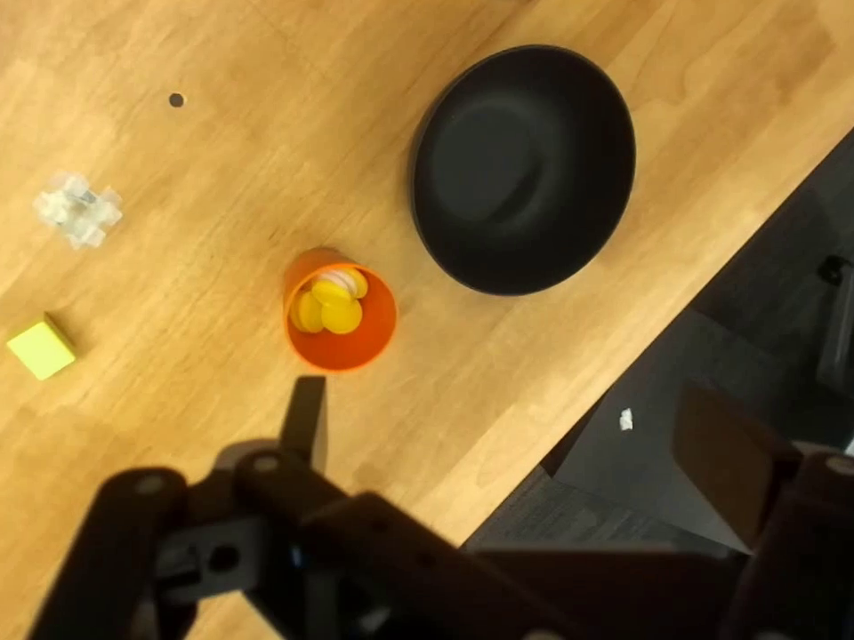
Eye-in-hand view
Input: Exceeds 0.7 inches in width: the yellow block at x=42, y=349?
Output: Yes.
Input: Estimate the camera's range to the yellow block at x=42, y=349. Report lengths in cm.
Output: The yellow block at x=42, y=349 sits about 44.3 centimetres away.
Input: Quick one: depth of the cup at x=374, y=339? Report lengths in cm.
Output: Its depth is about 45.6 centimetres.
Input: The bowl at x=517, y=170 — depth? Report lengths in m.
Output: 0.512 metres.
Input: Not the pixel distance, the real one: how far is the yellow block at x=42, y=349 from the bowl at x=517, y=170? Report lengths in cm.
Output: Close to 37.1 centimetres.
